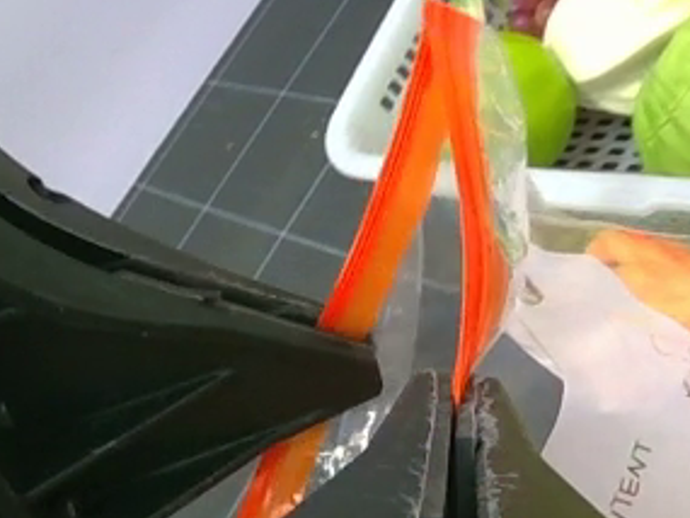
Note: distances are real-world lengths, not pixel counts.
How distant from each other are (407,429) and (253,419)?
0.332 feet

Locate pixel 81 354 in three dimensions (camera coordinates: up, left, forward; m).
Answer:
(-0.018, 0.050, 0.188)

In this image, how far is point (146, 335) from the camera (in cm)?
18.8

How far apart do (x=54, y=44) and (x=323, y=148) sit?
10.97 inches

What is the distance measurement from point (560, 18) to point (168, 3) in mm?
487

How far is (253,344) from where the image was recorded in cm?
20.1

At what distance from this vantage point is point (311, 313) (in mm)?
217

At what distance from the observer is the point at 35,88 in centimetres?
81.3

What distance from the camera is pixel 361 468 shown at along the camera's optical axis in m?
0.102

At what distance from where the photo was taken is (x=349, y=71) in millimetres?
705

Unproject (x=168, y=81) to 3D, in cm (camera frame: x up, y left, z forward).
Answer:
(15.8, 15.5, 87.9)

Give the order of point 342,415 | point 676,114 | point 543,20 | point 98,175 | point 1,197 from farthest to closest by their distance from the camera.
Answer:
point 98,175 → point 543,20 → point 676,114 → point 342,415 → point 1,197

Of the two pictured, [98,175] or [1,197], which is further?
[98,175]

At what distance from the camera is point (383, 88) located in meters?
0.496

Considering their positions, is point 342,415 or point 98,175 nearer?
point 342,415

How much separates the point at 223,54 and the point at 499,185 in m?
0.763

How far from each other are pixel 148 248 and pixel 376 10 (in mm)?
559

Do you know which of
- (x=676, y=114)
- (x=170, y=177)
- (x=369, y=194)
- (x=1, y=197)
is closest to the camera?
(x=1, y=197)

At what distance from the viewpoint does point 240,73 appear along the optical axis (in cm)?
80.8

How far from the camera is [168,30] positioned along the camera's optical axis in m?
0.868

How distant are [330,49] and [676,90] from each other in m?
0.408

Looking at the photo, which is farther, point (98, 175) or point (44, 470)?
point (98, 175)

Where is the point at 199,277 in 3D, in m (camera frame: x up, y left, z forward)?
(-0.004, 0.030, 0.206)
